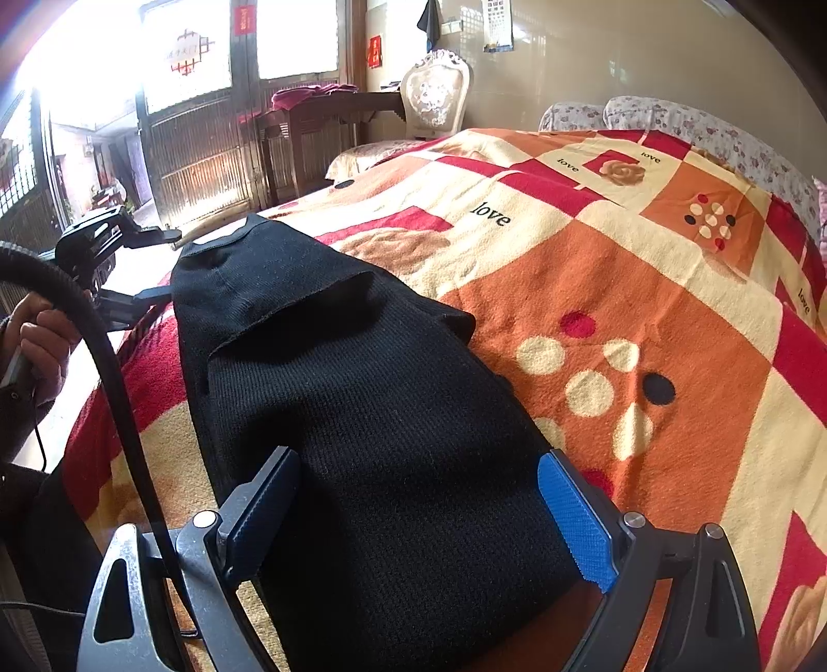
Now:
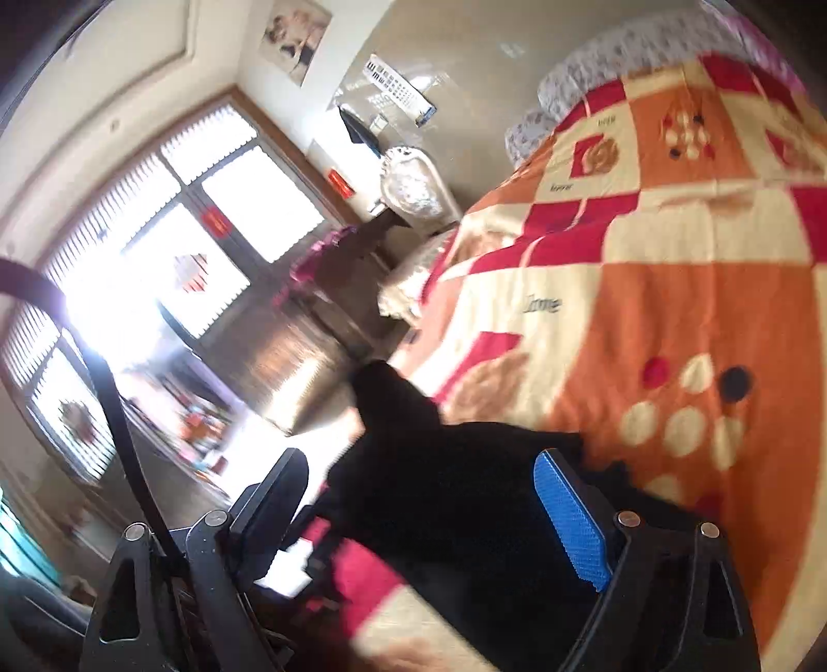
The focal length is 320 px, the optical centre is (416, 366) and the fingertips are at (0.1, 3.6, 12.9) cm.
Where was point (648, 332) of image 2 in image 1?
[589, 290]
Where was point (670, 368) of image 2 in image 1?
[596, 331]
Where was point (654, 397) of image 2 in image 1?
[568, 343]
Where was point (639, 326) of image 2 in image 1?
[582, 280]
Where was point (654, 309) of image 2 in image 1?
[605, 278]
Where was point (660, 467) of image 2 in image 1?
[550, 410]
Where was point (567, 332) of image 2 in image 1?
[502, 244]
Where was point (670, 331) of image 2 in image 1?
[612, 304]
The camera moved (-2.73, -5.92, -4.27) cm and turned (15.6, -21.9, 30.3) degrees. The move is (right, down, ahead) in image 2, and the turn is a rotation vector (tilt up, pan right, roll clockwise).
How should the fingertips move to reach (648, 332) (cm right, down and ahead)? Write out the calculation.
In image 1: (589, 290)
Lens distortion: too large to triangulate
Depth ≈ 22.4 cm
Right of the camera ≈ 20.4 cm
Down from the camera ≈ -3.0 cm
Offset = (right, down, depth) - fingertips = (20.4, -3.0, 22.4) - (0.1, 3.6, 12.9) = (20.3, -6.6, 9.5) cm
Between the fingers? no
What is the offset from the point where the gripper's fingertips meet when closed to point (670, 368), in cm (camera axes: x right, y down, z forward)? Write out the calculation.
In image 1: (596, 331)
Lens distortion: too large to triangulate
Depth ≈ 19.2 cm
Right of the camera ≈ 19.9 cm
Down from the camera ≈ 0.1 cm
Offset = (right, down, depth) - fingertips = (19.9, 0.1, 19.2) - (0.1, 3.6, 12.9) = (19.8, -3.5, 6.3) cm
Between the fingers? no
